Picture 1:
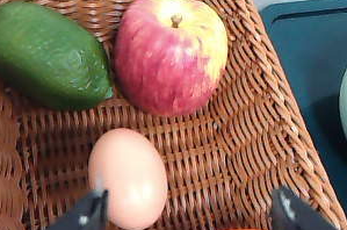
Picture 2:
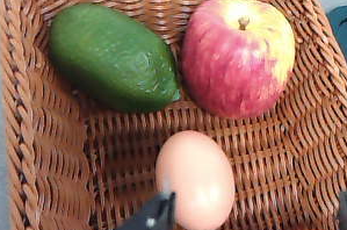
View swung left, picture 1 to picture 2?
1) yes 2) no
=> 1
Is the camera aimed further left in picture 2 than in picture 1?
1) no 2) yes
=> 2
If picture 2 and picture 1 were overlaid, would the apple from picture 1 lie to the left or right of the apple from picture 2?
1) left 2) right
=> 1
